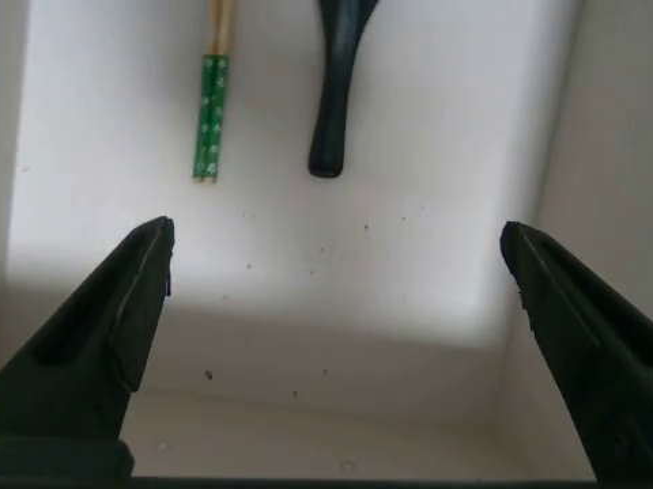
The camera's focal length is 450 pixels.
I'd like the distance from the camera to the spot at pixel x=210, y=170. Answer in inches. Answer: It's about 11 inches away.
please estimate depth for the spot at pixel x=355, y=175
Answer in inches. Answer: Around 11 inches.
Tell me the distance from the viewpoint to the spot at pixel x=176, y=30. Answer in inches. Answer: The depth is 10 inches.
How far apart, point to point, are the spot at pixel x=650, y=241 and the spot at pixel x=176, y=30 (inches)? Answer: My estimate is 11 inches.
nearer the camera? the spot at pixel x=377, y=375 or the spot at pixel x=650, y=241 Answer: The spot at pixel x=650, y=241 is in front.
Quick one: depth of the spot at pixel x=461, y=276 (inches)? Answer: Around 12 inches.
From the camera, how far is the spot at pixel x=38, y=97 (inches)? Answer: The depth is 10 inches.
